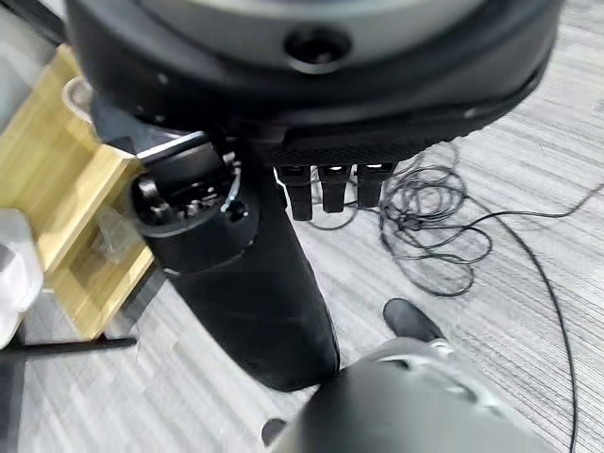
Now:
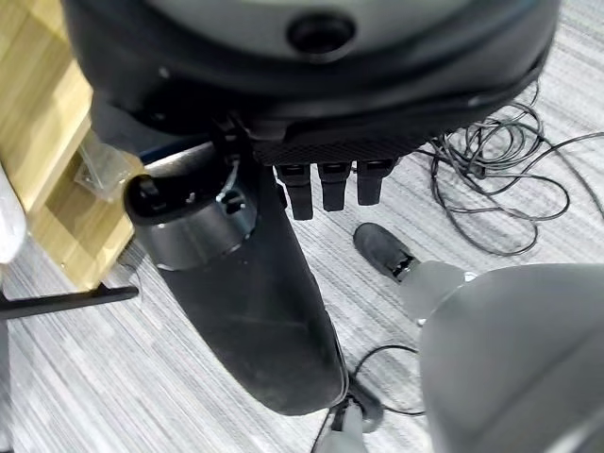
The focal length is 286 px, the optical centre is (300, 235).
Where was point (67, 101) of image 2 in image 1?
[85, 187]
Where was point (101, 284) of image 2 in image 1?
[102, 334]
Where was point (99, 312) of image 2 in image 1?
[101, 360]
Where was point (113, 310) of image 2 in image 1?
[113, 359]
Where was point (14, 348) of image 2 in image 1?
[26, 399]
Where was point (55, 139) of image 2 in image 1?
[73, 213]
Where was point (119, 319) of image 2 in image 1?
[118, 367]
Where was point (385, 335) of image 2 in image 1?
hidden
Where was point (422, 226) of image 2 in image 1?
[376, 273]
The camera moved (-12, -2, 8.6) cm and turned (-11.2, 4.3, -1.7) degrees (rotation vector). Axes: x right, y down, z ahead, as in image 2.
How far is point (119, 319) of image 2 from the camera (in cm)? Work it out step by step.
In image 1: (118, 367)
Lens distortion: small
With the camera's turn undone = (118, 367) rotated by (11.2, -4.3, 1.7) degrees = (97, 303)
Disparity in x = 97 - 119 = -22 px
Pixels from centre = 97 - 300 = -203 px
Depth = (focal length · move right - pixels from centre · move ahead) / disparity = (286 · (-12) - (-203) · 8.6) / (-22) = (-3432 - (-1745.8)) / (-22) = -1686.2 / (-22) = 76.6 cm
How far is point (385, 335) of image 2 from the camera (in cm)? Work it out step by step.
In image 1: hidden, so can't triangulate
Depth by eye ≈ 58.0 cm
